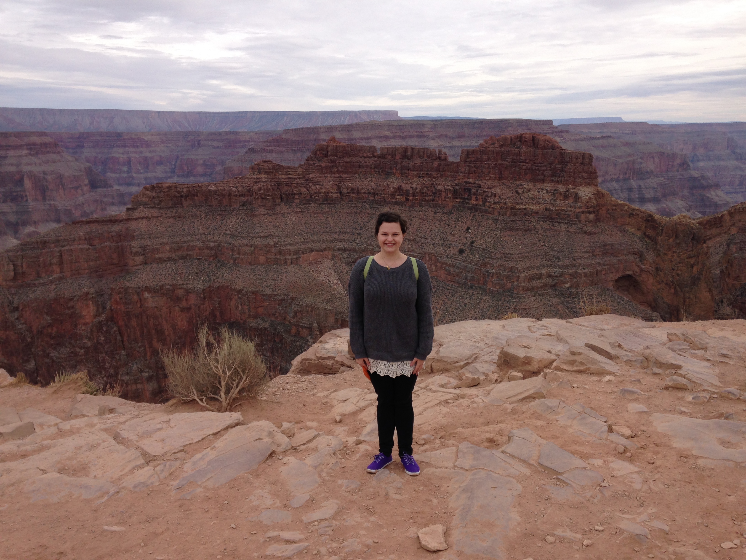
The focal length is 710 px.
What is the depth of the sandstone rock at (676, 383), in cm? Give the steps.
Edge pixels: (664, 383), (693, 385)
Physical size ≈ 25.1 cm
Apparent size = √((693 - 664)² + (385 - 383)²) = 29 px
Distance from the camera = focal length · physical size / apparent size = 710 · 25.1 / 29 = 614.5 cm
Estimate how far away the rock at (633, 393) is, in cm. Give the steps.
Edge pixels: (618, 391), (645, 394)
Physical size ≈ 23.4 cm
Apparent size = √((645 - 618)² + (394 - 391)²) = 27 px
Distance from the camera = focal length · physical size / apparent size = 710 · 23.4 / 27 = 615.3 cm
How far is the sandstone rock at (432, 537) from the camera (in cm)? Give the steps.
Edge pixels: (417, 533), (444, 533)
Physical size ≈ 13.9 cm
Apparent size = 444 - 417 = 27 px
Distance from the camera = focal length · physical size / apparent size = 710 · 13.9 / 27 = 365.5 cm
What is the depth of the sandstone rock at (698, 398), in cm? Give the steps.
Edge pixels: (685, 396), (708, 399)
Physical size ≈ 19.2 cm
Apparent size = √((708 - 685)² + (399 - 396)²) = 23 px
Distance from the camera = focal length · physical size / apparent size = 710 · 19.2 / 23 = 592.7 cm
